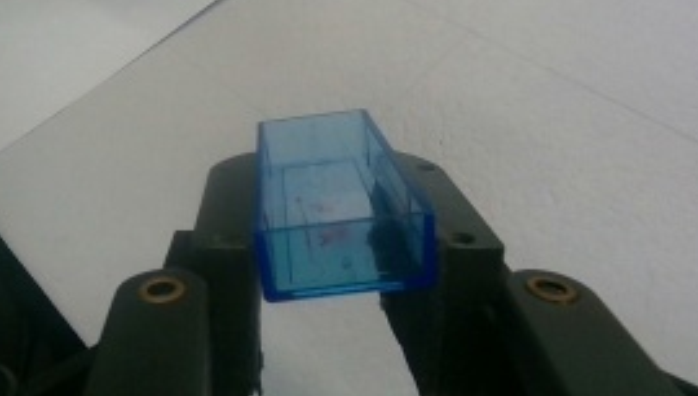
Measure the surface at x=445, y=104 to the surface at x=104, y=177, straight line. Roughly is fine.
14cm
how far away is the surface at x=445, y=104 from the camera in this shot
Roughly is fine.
23cm
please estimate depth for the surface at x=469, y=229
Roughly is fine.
8cm
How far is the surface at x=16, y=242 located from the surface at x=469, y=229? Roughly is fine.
19cm
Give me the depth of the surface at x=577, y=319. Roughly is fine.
7cm
